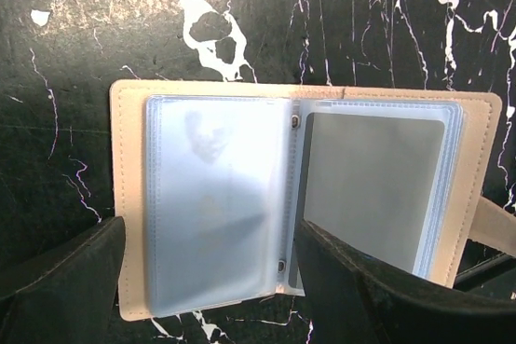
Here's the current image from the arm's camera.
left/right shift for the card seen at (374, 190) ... Right: 7.1 centimeters.
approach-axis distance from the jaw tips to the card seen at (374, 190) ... 1.6 centimeters.
